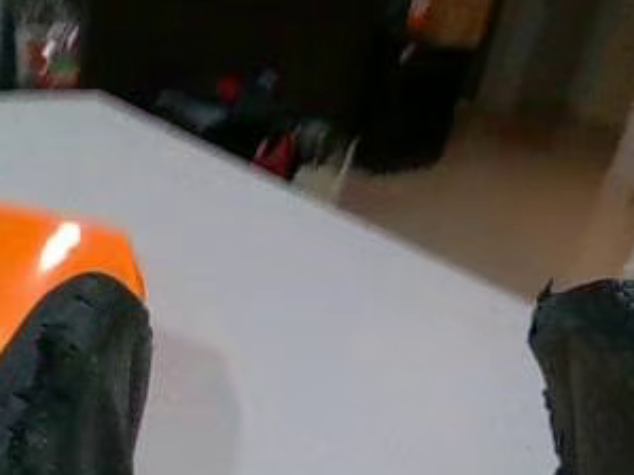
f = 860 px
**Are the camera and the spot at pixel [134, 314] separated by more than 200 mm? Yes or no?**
No.

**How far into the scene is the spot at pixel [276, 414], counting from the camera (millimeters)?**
Around 407 mm.

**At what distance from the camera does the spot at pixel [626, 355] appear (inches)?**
Around 3.1 in.

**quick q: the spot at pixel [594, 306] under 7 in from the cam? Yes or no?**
Yes.

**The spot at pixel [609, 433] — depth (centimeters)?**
Around 8.2 cm.

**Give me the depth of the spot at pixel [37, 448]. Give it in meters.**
Around 0.065 m.

